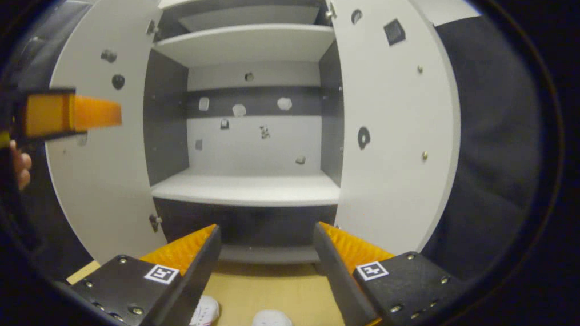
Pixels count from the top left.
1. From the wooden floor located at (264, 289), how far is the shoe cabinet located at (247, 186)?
~34.5 cm
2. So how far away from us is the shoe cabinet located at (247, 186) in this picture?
I'd say 45.9 cm.
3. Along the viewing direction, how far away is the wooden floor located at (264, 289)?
Estimated at 39.5 cm.
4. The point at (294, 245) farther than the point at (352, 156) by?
by 13.5 cm
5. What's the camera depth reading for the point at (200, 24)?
41.0 cm from the camera.
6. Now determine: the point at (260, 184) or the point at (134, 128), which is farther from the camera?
The point at (260, 184).
